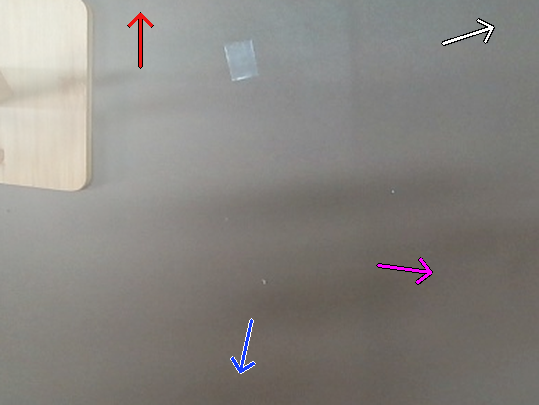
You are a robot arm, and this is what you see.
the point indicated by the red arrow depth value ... 0.468 m
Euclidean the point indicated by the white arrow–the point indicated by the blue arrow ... 0.387 m
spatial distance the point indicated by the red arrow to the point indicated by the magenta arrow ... 0.336 m
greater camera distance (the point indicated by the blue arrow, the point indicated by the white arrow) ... the point indicated by the blue arrow
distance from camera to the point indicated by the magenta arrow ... 0.489 m
